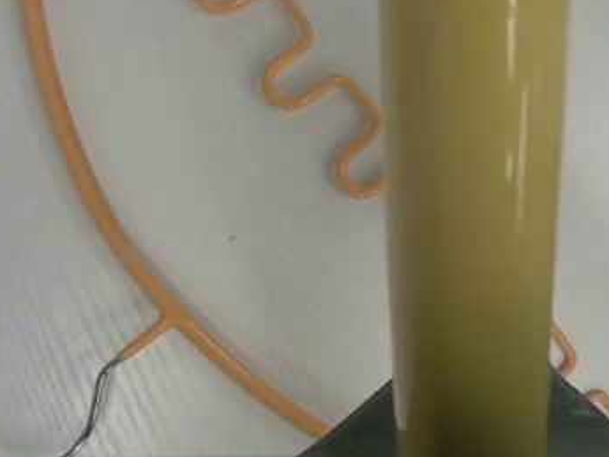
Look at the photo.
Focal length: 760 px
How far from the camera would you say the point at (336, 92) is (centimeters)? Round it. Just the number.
33
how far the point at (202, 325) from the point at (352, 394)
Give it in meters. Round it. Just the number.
0.07
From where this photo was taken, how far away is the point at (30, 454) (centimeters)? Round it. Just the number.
32
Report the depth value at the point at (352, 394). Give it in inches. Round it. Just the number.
13
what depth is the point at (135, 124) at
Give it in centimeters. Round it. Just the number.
33
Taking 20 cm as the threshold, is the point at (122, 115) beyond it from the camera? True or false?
True.
